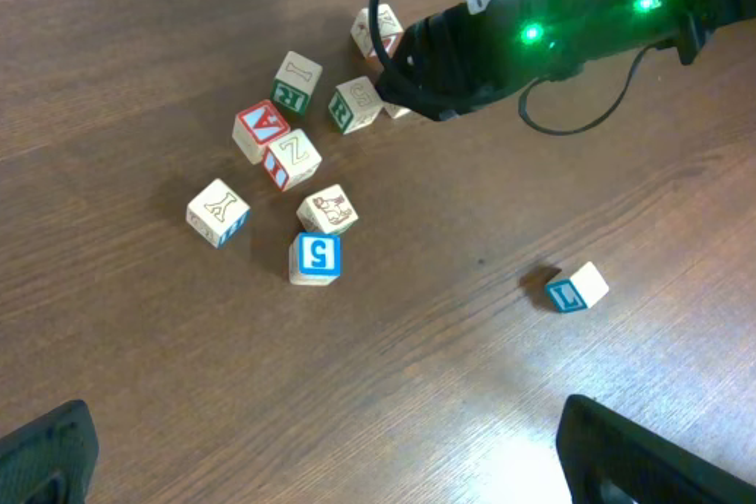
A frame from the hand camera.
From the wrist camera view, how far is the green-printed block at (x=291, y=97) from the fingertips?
0.321 m from the fingertips.
